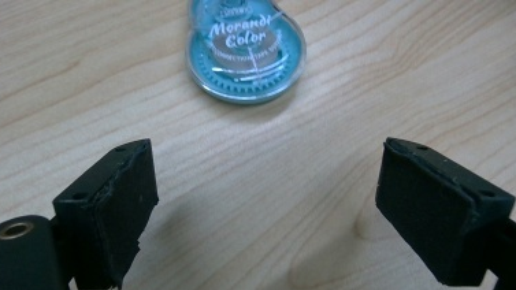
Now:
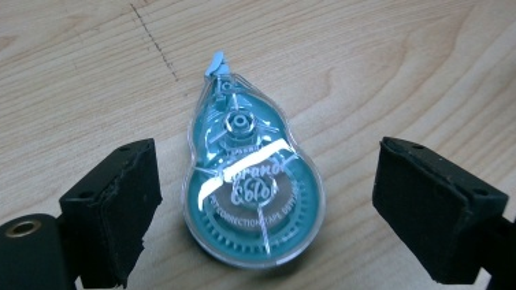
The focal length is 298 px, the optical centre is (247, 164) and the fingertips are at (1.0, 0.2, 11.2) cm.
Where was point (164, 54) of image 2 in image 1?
out of view
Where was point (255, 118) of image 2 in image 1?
out of view
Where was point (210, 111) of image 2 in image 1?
out of view
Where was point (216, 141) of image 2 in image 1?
[212, 5]
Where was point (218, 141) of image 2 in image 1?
[213, 7]
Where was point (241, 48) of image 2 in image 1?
out of view
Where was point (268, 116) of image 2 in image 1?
out of view
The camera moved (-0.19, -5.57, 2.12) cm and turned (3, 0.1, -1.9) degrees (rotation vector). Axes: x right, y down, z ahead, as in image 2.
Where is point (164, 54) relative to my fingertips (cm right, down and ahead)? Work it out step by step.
In image 1: out of view, so can't triangulate
Depth by eye ≈ 15.3 cm
Right of the camera = (x - centre x) · depth / focal length = (164 - 247) · 15.3 / 298 = -4.3 cm
Down from the camera = (y - centre y) · depth / focal length = (54 - 164) · 15.3 / 298 = -5.6 cm
Offset = (right, down, depth) - fingertips = (-4.3, -5.6, 15.3) - (1.0, 0.2, 11.2) = (-5.3, -5.8, 4.1) cm
Between the fingers? no
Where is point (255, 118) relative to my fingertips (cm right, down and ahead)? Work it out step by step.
In image 1: out of view, so can't triangulate
Depth by eye ≈ 12.2 cm
Right of the camera = (x - centre x) · depth / focal length = (255 - 247) · 12.2 / 298 = 0.3 cm
Down from the camera = (y - centre y) · depth / focal length = (118 - 164) · 12.2 / 298 = -1.9 cm
Offset = (right, down, depth) - fingertips = (0.3, -1.9, 12.2) - (1.0, 0.2, 11.2) = (-0.7, -2.1, 1.0) cm
Between the fingers? no
